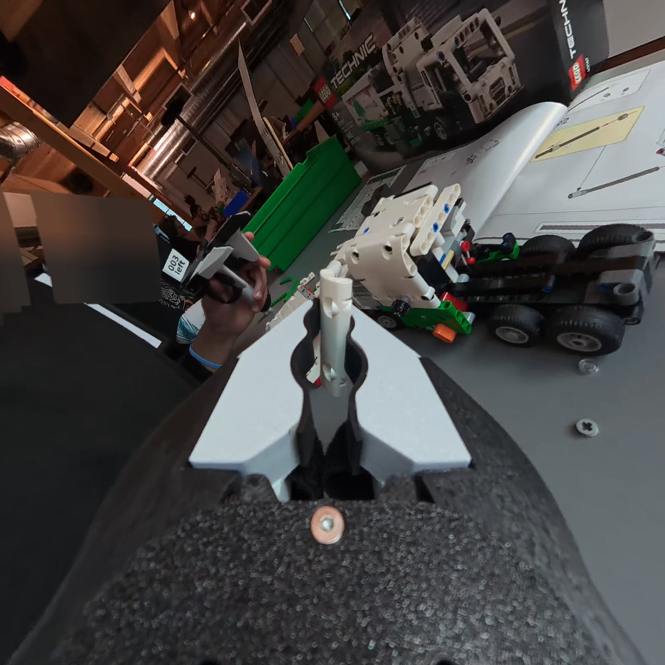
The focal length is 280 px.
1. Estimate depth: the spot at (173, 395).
approx. 0.335 meters
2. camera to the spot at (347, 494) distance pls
approx. 0.205 meters
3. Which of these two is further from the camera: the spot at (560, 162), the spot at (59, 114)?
the spot at (59, 114)
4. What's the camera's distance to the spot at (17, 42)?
approx. 2.548 meters
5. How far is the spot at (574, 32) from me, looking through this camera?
approx. 0.251 meters
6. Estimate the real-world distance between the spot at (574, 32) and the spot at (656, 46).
approx. 0.069 meters
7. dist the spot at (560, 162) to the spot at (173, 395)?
approx. 0.451 meters
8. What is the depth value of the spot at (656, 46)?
approx. 0.244 meters
